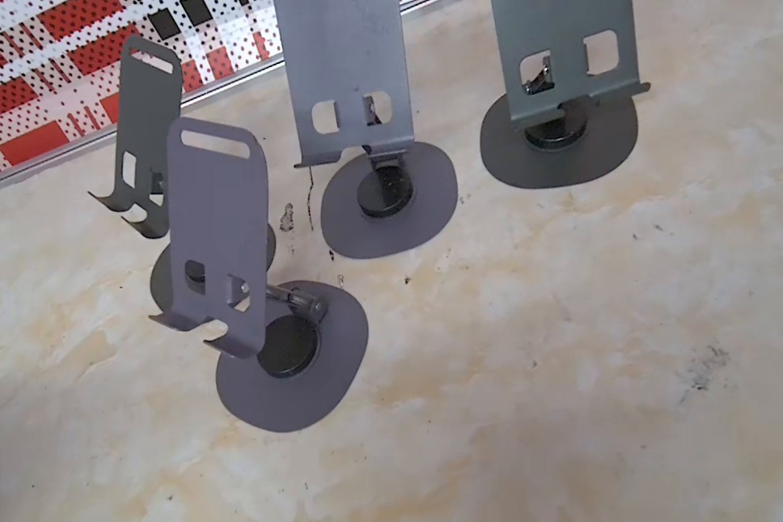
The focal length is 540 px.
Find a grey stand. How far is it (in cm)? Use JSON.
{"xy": [389, 199], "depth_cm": 31.3}
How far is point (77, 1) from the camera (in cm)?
43.7
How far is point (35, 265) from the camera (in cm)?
40.1
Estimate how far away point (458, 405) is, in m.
0.25
